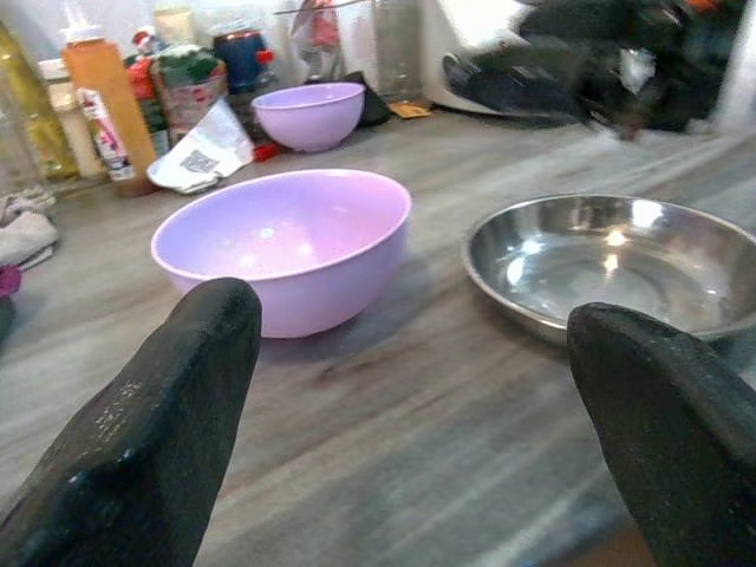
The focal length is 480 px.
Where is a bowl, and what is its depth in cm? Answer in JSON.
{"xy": [313, 236], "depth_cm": 32.9}
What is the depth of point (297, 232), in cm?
32.8
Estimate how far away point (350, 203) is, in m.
0.319
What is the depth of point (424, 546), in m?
0.166
